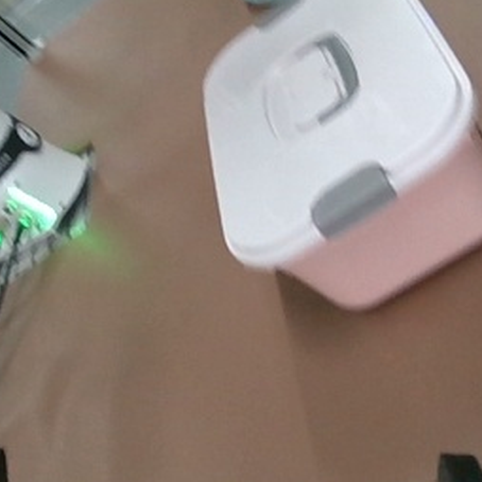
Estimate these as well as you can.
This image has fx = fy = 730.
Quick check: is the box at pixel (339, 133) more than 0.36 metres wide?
no
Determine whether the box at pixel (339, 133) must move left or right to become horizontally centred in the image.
left
